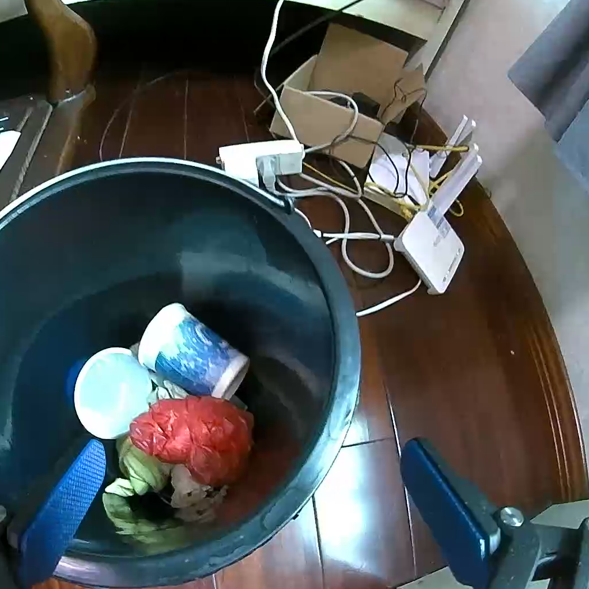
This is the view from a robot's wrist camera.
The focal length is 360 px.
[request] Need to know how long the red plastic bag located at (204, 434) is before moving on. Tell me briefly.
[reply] I'd guess 8.5 cm.
